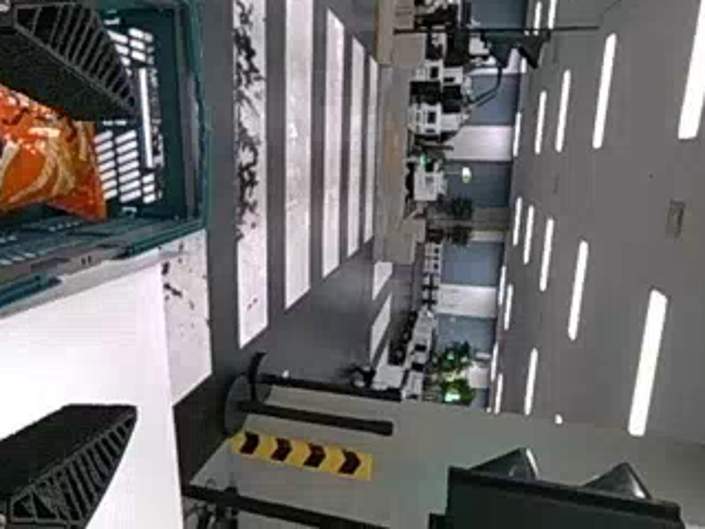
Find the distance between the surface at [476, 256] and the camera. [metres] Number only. 15.33
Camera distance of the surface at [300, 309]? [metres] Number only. 3.72
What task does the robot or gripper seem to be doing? It seems to be picking up a snack bag from a crate or putting one into it.
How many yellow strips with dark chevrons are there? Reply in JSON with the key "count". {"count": 1}
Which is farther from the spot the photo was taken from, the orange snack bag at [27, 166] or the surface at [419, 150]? surface at [419, 150]
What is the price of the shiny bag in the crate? I can't tell the bag's price from this photo.
